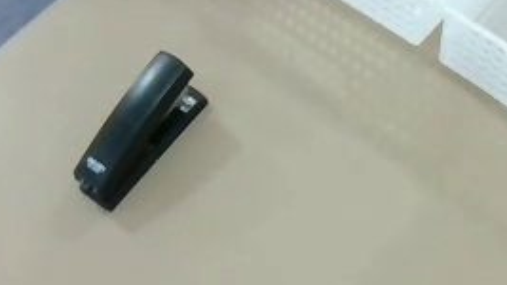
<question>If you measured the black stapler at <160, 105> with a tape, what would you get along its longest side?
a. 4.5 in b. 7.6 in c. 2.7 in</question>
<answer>a. 4.5 in</answer>
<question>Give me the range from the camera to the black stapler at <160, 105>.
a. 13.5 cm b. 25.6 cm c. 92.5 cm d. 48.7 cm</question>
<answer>d. 48.7 cm</answer>
